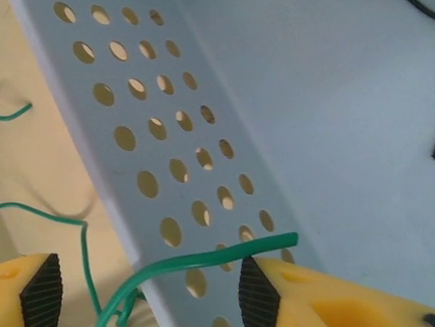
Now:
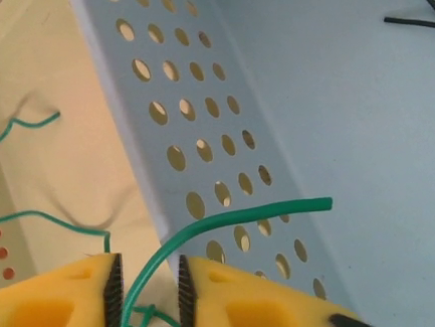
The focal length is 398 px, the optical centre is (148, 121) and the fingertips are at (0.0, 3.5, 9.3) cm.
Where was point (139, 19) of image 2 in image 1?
[80, 1]
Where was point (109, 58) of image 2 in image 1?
[47, 42]
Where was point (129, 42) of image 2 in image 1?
[69, 25]
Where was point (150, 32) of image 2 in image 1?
[94, 14]
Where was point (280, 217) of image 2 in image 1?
[244, 190]
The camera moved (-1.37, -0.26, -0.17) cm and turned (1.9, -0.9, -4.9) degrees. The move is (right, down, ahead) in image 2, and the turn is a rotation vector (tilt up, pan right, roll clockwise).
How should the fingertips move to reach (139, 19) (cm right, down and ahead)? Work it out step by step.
Match in image 1: (80, 1)
Lens distortion: small
With the camera's turn undone = (80, 1) rotated by (-1.9, 0.9, 4.9) degrees = (97, 10)
Parallax in x = 97 - 139 = -42 px
Pixels from centre = 97 - 148 = -51 px
Depth = (focal length * move right - pixels from centre * move ahead) / parallax = (398 * (-1.37) - (-51) * (-0.17)) / (-42) = (-545.26 - 8.67) / (-42) = -553.93 / (-42) = 13.2 cm
Right of the camera = (x - centre x) * depth / focal length = (139 - 148) * 13.2 / 398 = -0.3 cm
Down from the camera = (y - centre y) * depth / focal length = (19 - 121) * 13.2 / 398 = -3.4 cm
Offset = (right, down, depth) - fingertips = (-0.3, -3.4, 13.2) - (0.0, 3.5, 9.3) = (-0.3, -6.9, 3.9) cm
If I closed now, would that point be between the fingertips? no
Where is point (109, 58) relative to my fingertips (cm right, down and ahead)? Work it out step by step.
Match in image 1: (47, 42)
Lens distortion: small
With the camera's turn undone = (47, 42) rotated by (-1.9, 0.9, 4.9) degrees = (61, 48)
Parallax in x = 61 - 109 = -48 px
Pixels from centre = 61 - 148 = -87 px
Depth = (focal length * move right - pixels from centre * move ahead) / parallax = (398 * (-1.37) - (-87) * (-0.17)) / (-48) = (-545.26 - 14.79) / (-48) = -560.05 / (-48) = 11.7 cm
Right of the camera = (x - centre x) * depth / focal length = (109 - 148) * 11.7 / 398 = -1.1 cm
Down from the camera = (y - centre y) * depth / focal length = (58 - 121) * 11.7 / 398 = -1.9 cm
Offset = (right, down, depth) - fingertips = (-1.1, -1.9, 11.7) - (0.0, 3.5, 9.3) = (-1.1, -5.4, 2.4) cm
If I closed now, would that point be between the fingertips? no
